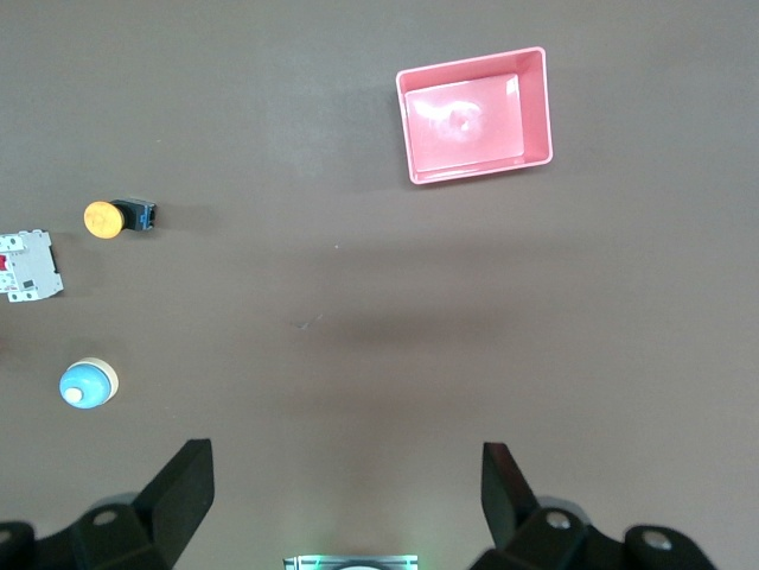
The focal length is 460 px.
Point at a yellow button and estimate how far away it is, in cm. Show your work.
Position in the image: (103, 219)
Opposite edges: (84, 219), (123, 219)
Apparent size = 123 - 84 = 39 px
True size ≈ 4.1 cm
Depth = focal length * true size / apparent size = 460 * 4.1 / 39 = 48.4 cm
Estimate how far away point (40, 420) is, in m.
0.63
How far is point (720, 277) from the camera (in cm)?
55.6
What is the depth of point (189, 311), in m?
0.58
